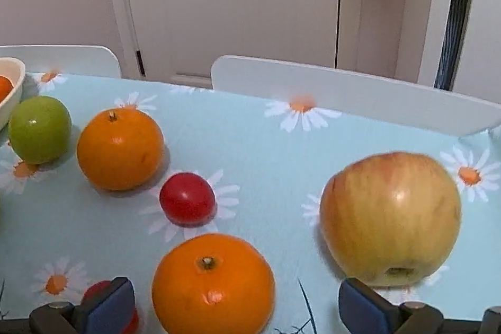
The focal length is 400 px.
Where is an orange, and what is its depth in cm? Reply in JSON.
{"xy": [215, 284], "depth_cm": 16.5}
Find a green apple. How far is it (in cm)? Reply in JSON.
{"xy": [41, 123], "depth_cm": 27.0}
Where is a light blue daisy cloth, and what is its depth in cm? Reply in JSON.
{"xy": [59, 236], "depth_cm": 24.3}
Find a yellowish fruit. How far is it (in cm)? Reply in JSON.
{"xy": [391, 210], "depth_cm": 16.1}
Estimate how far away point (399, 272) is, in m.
0.174
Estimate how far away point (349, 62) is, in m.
1.167
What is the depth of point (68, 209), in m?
0.260
